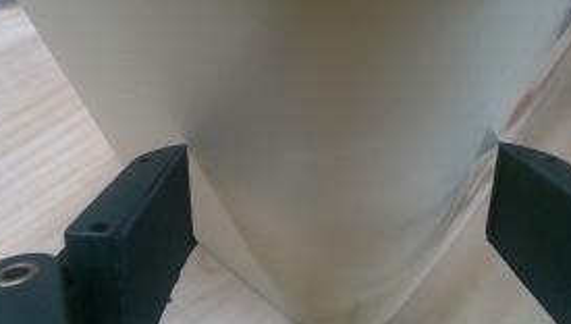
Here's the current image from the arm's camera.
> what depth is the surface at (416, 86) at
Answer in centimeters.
Around 6.5 centimetres.
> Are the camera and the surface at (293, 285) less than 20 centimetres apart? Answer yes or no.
Yes.
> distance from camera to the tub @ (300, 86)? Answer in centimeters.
Around 6.5 centimetres.
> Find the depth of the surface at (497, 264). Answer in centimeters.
Around 16.3 centimetres.
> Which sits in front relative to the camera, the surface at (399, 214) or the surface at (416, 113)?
The surface at (416, 113).
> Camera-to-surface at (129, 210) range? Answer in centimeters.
Around 7.3 centimetres.
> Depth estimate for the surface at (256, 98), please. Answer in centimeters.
Around 7.0 centimetres.
